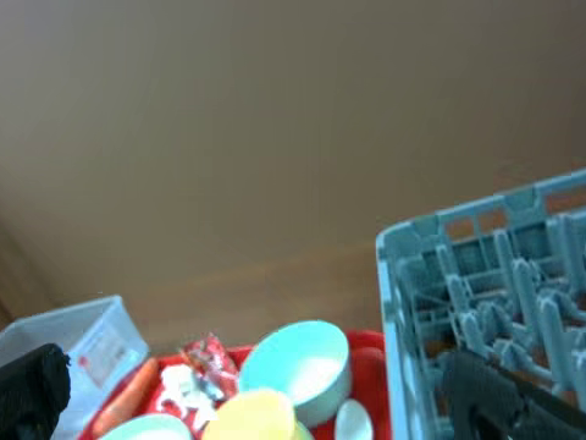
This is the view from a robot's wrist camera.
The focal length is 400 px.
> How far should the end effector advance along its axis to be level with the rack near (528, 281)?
around 20.5 cm
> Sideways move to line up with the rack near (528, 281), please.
22.5 cm to the right
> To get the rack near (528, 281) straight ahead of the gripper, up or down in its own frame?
down
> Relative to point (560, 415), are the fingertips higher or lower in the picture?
higher
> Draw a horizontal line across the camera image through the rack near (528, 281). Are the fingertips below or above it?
below
